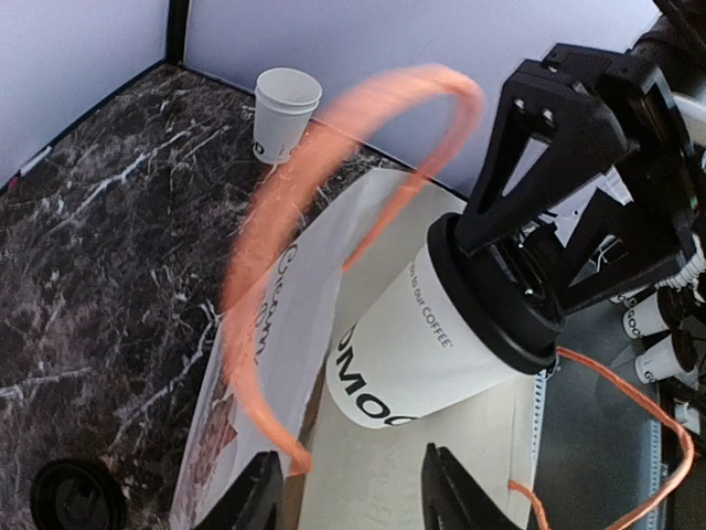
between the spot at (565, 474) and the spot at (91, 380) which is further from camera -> spot at (565, 474)
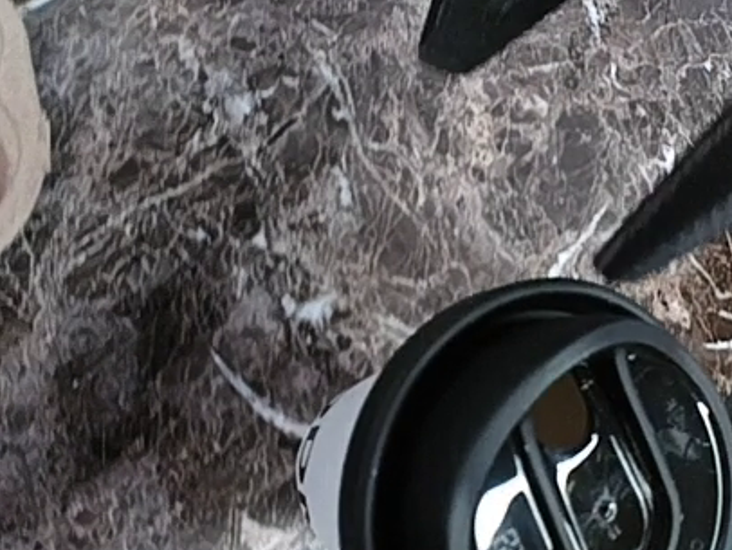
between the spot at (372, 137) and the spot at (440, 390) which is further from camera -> spot at (372, 137)
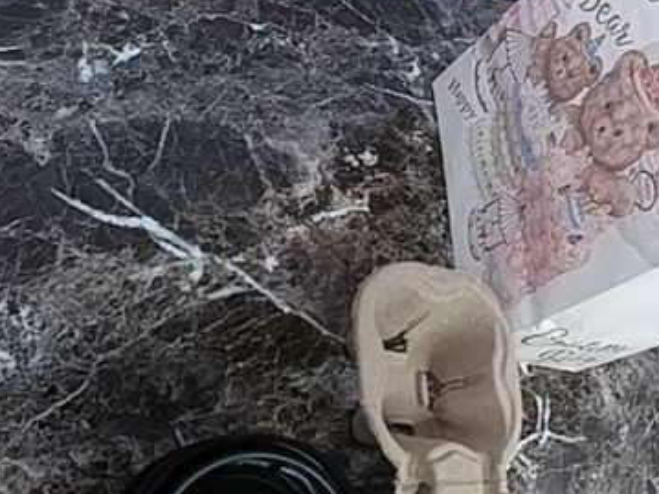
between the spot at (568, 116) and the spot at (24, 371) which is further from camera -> spot at (568, 116)
